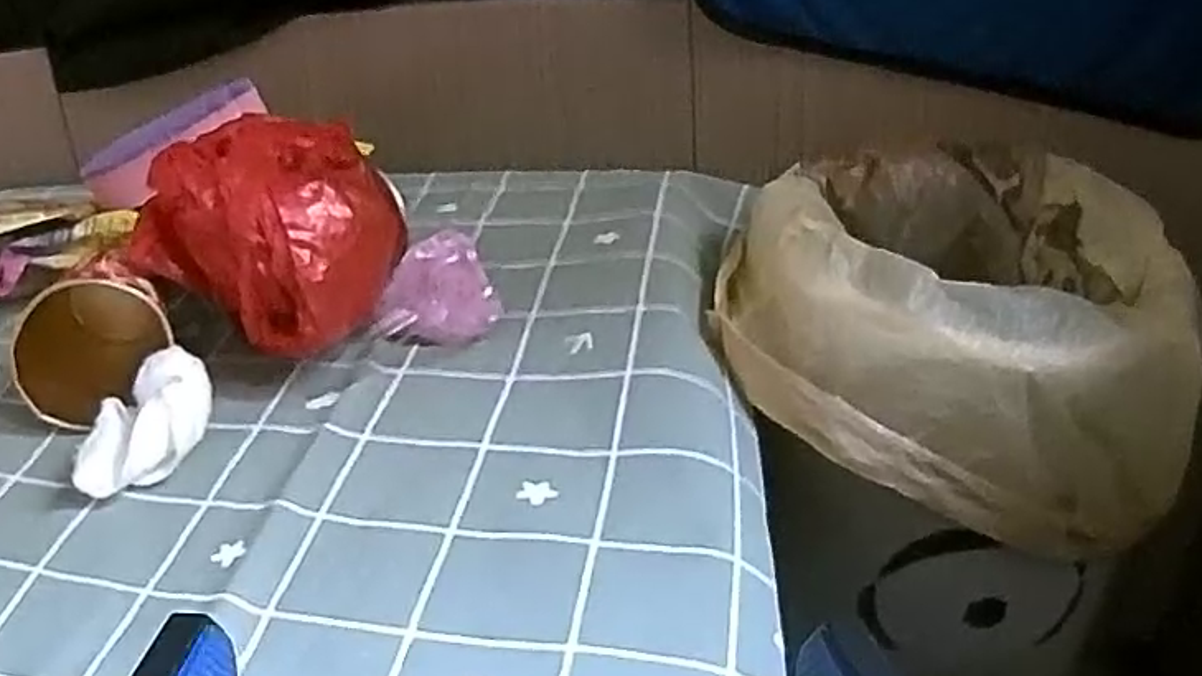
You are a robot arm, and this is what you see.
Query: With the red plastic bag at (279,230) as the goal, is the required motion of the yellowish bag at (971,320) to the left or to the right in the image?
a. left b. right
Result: a. left
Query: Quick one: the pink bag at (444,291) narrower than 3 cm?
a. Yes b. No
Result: b. No
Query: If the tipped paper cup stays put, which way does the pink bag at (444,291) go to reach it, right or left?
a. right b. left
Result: b. left
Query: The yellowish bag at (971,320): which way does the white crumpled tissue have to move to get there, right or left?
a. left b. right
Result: b. right
